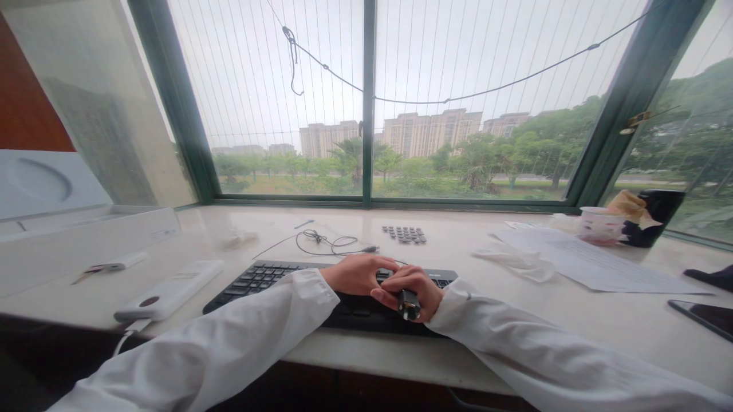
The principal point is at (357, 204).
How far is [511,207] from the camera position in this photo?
0.85 metres

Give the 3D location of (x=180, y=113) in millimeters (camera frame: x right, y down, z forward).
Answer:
(-837, -573, 838)

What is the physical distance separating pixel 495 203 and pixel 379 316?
0.91 m

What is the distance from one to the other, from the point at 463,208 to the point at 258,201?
1.14 meters

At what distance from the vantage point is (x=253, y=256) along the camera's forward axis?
0.46 metres

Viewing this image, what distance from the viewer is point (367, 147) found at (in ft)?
2.60

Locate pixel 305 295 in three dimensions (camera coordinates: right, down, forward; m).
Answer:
(-0.070, 0.161, 0.239)

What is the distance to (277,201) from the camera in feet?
3.46

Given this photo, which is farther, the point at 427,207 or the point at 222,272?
the point at 427,207

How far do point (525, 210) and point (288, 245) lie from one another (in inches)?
41.72

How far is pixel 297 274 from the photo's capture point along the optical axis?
0.909ft

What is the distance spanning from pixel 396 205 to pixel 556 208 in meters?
0.73

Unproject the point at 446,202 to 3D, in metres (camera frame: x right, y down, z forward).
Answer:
(0.446, -0.016, 0.879)

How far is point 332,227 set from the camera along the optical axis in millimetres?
654

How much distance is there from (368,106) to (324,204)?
2.052 feet

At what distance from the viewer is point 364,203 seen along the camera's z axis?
904 millimetres

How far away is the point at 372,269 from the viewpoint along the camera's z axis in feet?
0.99

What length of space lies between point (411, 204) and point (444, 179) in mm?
5337

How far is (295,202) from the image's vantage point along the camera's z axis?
1045 millimetres
